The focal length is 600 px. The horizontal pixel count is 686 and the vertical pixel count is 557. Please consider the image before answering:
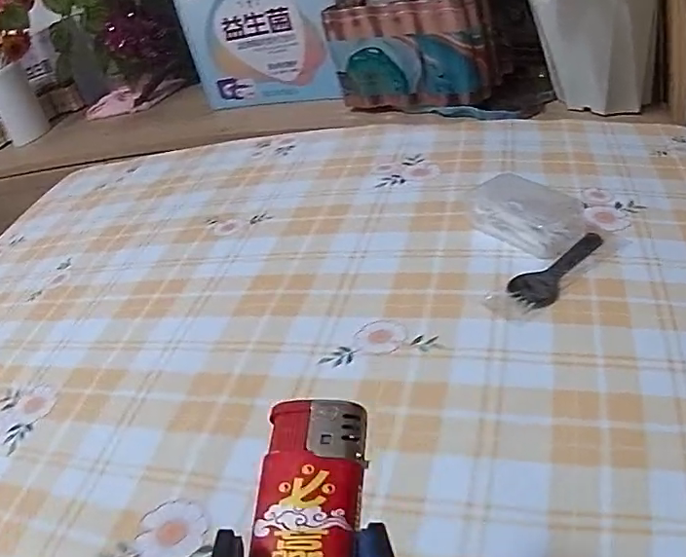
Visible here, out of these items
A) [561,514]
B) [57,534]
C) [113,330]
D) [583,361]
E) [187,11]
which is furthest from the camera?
[187,11]

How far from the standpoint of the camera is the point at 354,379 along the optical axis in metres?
0.334

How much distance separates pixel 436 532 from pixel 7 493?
254 mm

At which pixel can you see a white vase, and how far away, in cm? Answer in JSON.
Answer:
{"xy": [590, 38], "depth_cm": 61.5}

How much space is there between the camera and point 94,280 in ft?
1.642

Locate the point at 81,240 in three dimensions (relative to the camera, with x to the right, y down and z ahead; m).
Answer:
(-0.269, -0.048, 0.585)

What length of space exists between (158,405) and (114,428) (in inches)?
1.22

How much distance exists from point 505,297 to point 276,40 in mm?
647

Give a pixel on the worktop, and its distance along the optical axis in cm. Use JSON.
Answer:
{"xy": [590, 458], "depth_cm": 25.9}

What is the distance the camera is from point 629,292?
354mm

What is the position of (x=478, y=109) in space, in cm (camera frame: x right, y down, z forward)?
(17.0, -21.7, 72.5)

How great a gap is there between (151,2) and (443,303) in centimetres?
104.7

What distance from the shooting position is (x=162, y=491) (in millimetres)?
289

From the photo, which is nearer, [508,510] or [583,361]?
[508,510]

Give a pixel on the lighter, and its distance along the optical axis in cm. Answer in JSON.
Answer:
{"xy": [303, 555], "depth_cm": 11.3}

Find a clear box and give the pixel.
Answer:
(527, 214)

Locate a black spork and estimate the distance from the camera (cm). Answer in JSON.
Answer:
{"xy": [548, 280], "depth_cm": 37.2}

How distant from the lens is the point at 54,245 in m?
0.592

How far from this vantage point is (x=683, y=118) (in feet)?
1.956

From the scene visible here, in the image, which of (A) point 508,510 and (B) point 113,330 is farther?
(B) point 113,330

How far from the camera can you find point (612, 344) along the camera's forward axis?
32.0 centimetres

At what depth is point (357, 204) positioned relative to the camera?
20.08 inches
